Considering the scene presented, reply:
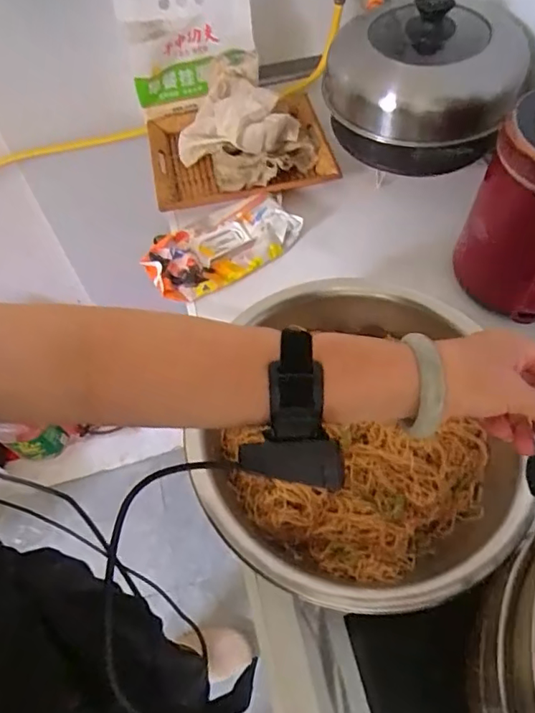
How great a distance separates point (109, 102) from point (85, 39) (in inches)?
4.47

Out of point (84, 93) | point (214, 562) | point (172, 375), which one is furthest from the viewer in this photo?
point (214, 562)

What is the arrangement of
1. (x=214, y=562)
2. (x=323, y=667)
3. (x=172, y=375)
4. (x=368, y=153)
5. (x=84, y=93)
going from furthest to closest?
(x=214, y=562) > (x=84, y=93) > (x=368, y=153) > (x=323, y=667) > (x=172, y=375)

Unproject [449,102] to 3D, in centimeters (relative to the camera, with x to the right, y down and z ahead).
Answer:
(26.1, -36.4, 74.6)

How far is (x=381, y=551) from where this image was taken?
1.896 feet

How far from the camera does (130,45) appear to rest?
94.5 cm

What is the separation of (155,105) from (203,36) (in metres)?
0.155

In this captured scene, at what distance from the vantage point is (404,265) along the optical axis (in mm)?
876

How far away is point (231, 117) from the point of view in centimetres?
94.0

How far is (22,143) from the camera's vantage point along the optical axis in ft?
3.457

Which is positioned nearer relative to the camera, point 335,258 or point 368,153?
point 368,153

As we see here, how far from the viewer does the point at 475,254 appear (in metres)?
0.819

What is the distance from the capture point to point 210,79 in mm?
995

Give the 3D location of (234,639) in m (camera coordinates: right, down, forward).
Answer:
(-0.077, 0.643, 1.242)

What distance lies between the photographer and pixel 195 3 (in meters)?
0.914

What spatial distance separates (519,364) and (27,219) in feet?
4.085

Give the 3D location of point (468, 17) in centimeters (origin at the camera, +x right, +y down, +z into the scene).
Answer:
(28.3, -47.6, 72.3)

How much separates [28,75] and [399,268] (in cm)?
79.3

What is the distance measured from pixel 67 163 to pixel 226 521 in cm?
159.1

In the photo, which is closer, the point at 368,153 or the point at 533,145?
the point at 533,145

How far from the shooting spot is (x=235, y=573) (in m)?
1.355

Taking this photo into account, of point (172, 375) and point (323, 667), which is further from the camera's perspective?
point (323, 667)

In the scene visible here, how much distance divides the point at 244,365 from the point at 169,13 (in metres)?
0.883
